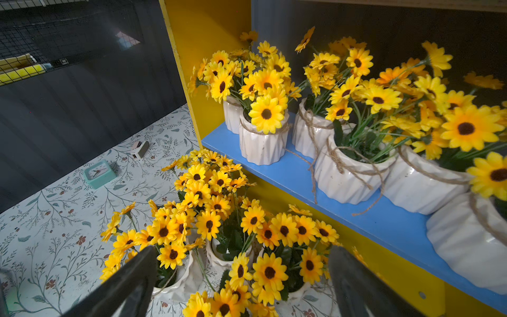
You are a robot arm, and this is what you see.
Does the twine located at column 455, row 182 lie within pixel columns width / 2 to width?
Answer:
Yes.
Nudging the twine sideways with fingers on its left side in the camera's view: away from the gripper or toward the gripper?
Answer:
Away from the gripper.
